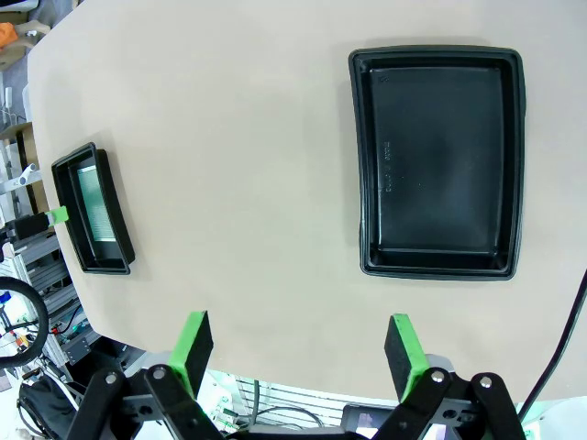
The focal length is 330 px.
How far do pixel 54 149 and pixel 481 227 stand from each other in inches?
24.58

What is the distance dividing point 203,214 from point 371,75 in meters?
0.235

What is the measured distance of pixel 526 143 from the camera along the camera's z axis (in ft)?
0.728

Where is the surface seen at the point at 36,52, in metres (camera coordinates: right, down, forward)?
(-0.472, -0.325, 0.402)

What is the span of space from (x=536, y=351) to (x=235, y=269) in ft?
1.191

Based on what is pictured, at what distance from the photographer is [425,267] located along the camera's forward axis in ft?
0.869

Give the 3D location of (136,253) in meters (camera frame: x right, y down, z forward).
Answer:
(-0.228, 0.035, 0.441)

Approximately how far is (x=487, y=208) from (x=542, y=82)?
12.5 cm

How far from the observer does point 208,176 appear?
0.349 metres

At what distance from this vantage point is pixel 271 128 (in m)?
0.305

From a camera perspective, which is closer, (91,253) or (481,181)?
(481,181)

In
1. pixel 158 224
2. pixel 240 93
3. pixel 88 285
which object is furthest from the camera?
pixel 88 285

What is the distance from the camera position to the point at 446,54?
0.660ft

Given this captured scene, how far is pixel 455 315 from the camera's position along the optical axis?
298 mm

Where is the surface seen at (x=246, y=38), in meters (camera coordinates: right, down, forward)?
(-0.045, -0.186, 0.279)

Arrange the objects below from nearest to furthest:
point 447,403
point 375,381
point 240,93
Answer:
1. point 447,403
2. point 240,93
3. point 375,381

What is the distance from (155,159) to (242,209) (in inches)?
5.20

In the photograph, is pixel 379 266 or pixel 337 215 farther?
pixel 337 215

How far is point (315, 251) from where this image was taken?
0.332 m

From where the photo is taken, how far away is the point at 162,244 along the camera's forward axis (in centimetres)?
41.2

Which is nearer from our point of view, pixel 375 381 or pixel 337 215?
pixel 337 215

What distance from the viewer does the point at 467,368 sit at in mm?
312

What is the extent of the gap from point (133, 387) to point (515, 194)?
273 mm
